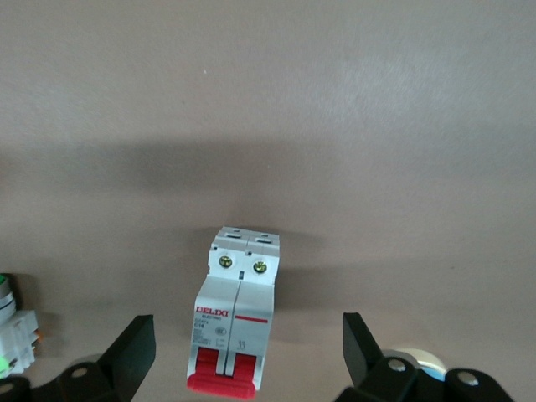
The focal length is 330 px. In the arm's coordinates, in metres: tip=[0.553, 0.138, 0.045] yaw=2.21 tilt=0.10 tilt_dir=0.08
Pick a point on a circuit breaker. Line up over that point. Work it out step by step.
Circuit breaker: pixel (233, 313)
Spot straight below the gripper: (248, 320)
Gap right in the image ≈ -0.005 m
Gap up in the image ≈ 0.011 m
Image right, in the arm's axes = (cos(yaw), sin(yaw)) = (cos(2.21), sin(2.21)) = (-0.597, 0.803)
Image up, in the arm's axes = (-sin(yaw), cos(yaw)) = (-0.803, -0.597)
Move = gap right * image right + gap up * image up = -0.005 * (-0.597, 0.803) + 0.011 * (-0.803, -0.597) = (-0.006, -0.011) m
New position = tip + move = (0.553, 0.138) + (-0.006, -0.011) = (0.547, 0.127) m
Distance to move = sqrt((-0.006)^2 + (-0.011)^2) = 0.013 m
Lined up already (within 0.02 m)? 0.013 < 0.02, so yes
